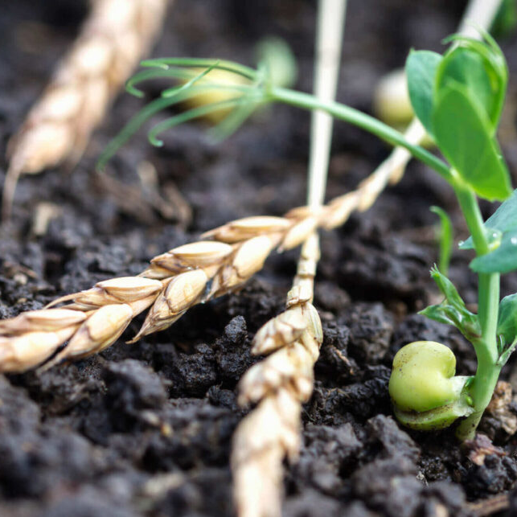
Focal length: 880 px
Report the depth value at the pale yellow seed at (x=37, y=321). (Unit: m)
0.084m
